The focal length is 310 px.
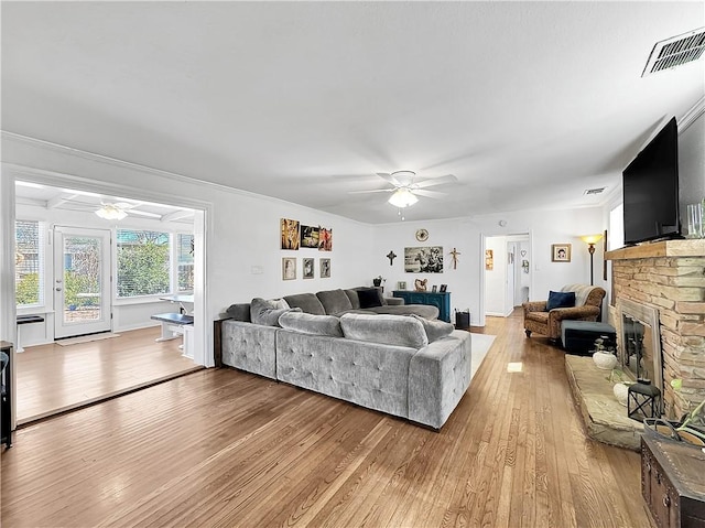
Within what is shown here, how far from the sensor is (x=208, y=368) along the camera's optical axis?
416 cm

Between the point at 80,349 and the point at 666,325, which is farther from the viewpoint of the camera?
the point at 80,349

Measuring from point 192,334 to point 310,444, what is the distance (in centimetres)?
301

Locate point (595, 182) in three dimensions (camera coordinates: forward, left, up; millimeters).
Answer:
(4223, -3286, 1103)

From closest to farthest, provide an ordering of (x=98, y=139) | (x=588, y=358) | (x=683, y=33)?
(x=683, y=33) < (x=98, y=139) < (x=588, y=358)

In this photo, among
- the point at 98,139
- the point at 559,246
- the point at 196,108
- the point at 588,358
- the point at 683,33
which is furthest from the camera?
the point at 559,246

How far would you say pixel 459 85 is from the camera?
188 centimetres

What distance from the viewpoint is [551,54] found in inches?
62.9

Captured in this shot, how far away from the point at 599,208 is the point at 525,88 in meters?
5.36

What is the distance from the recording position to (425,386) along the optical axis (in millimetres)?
2596

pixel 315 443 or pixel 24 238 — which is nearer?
pixel 315 443

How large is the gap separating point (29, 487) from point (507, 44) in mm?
3734

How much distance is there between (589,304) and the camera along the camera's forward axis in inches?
201

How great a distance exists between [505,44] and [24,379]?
5.65m

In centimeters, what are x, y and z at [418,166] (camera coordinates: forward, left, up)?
(343, -72, 106)

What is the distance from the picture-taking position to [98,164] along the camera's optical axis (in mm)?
3180

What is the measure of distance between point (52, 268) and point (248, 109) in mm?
6003

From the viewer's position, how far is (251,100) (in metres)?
2.05

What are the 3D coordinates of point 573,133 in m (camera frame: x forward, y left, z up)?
(2.61, -1.85, 1.09)

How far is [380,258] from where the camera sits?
8.31m

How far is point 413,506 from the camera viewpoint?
1798 millimetres

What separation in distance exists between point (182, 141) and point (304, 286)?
3.62 m
